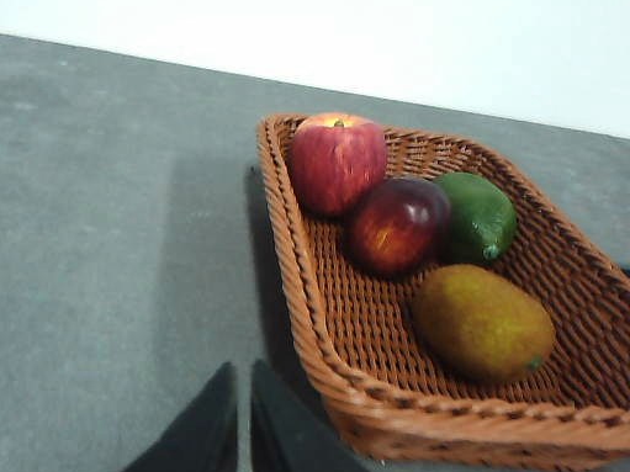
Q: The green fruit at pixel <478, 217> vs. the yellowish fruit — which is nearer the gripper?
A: The yellowish fruit
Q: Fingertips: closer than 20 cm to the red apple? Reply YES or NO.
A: NO
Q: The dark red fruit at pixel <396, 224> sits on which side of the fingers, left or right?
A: Right
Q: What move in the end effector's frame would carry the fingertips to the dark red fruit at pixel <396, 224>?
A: Right: 8.8 cm, down: 3.4 cm and forward: 20.8 cm
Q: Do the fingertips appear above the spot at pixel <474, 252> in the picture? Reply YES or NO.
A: NO
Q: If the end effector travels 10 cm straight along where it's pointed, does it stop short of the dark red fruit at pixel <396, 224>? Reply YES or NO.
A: YES
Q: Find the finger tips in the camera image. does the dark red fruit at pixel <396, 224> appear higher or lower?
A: Higher
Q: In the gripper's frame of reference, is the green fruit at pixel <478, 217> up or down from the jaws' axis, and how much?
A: Down: 3.8 cm
